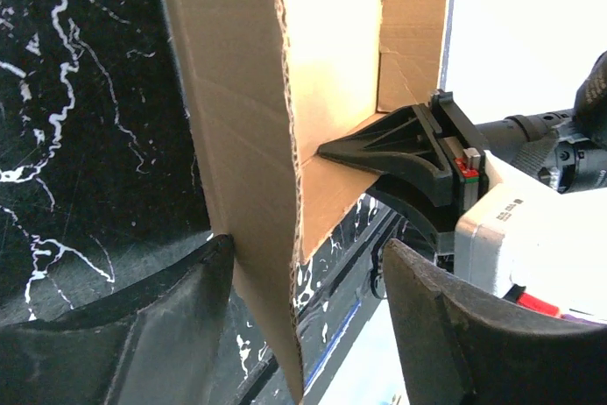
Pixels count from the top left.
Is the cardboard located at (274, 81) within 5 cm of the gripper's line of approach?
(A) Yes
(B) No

(B) No

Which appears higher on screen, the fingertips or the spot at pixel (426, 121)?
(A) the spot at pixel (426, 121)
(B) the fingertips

(A) the spot at pixel (426, 121)

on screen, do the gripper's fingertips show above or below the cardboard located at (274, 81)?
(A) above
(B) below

(B) below

